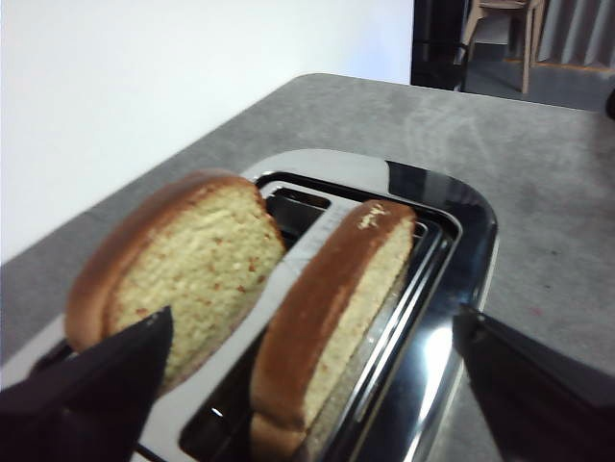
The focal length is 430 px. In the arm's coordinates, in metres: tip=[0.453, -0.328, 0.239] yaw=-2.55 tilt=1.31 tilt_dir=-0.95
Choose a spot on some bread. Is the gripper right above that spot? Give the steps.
Bread: at (332, 308)
Going straight down, the gripper lands at: (314, 319)
Gap right in the picture ≈ 0.007 m
Gap up in the picture ≈ 0.003 m
Picture right, in the arm's axes = (cos(yaw), sin(yaw)) = (cos(-2.55), sin(-2.55)) = (-0.830, -0.558)
Picture up, in the arm's axes = (-sin(yaw), cos(yaw)) = (0.558, -0.830)
Move = gap right × picture right + gap up × picture up = 0.007 × (-0.830, -0.558) + 0.003 × (0.558, -0.830) = (-0.004, -0.006) m
New position = tip + move = (0.453, -0.328) + (-0.004, -0.006) = (0.449, -0.334) m
Length of the move = √((-0.004)² + (-0.006)²) = 0.007 m
Lined up (within 0.02 m)? 0.007 < 0.02, so yes
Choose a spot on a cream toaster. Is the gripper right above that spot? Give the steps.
Cream toaster: at (452, 290)
Going straight down, the gripper lands at: (314, 319)
Gap right in the picture ≈ 0.055 m
Gap up in the picture ≈ 0.043 m
Picture right, in the arm's axes = (cos(yaw), sin(yaw)) = (cos(-2.55), sin(-2.55)) = (-0.830, -0.558)
Picture up, in the arm's axes = (-sin(yaw), cos(yaw)) = (0.558, -0.830)
Move = gap right × picture right + gap up × picture up = 0.055 × (-0.830, -0.558) + 0.043 × (0.558, -0.830) = (-0.022, -0.066) m
New position = tip + move = (0.453, -0.328) + (-0.022, -0.066) = (0.431, -0.394) m
Length of the move = √((-0.022)² + (-0.066)²) = 0.070 m
Lined up (within 0.02 m)? 0.070 ≥ 0.02, so no
